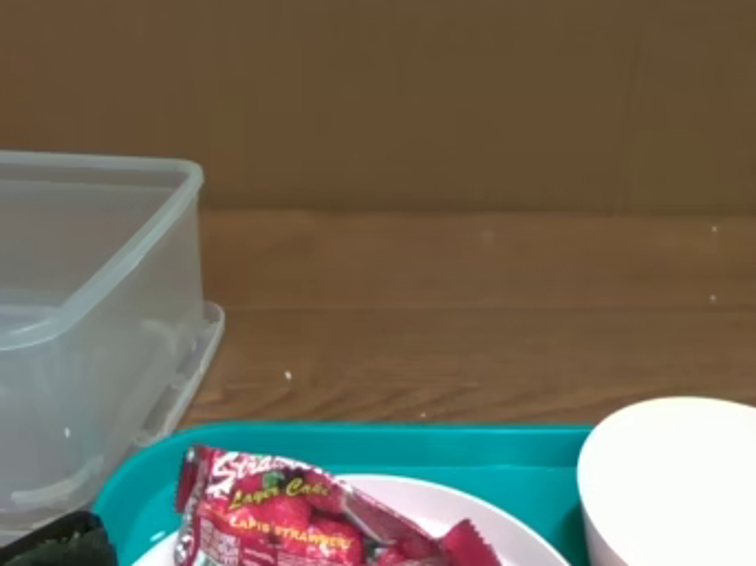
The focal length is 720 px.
**Question:** If this photo were printed across a two-page spread, which page would the white bowl at [713, 481] be on, left or right?
**Answer:** right

**Question:** If the photo were rotated 360 degrees, which side would the white bowl at [713, 481] end up on, left or right?
**Answer:** right

**Question:** If the left half of the photo were blacked out, could you still see the part of the teal tray at [508, 463]?
**Answer:** yes

